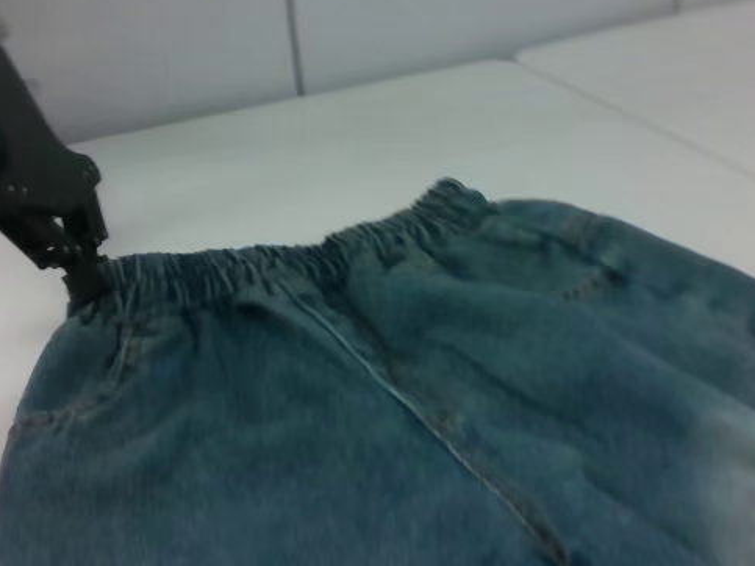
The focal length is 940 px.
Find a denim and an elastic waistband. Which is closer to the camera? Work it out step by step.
Denim: pixel (469, 379), depth ≈ 42.7 cm
Elastic waistband: pixel (150, 283), depth ≈ 50.8 cm
Depths: 42.7 < 50.8
Closer to the camera: denim
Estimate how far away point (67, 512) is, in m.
0.387
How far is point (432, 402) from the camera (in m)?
0.411
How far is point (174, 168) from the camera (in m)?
0.731
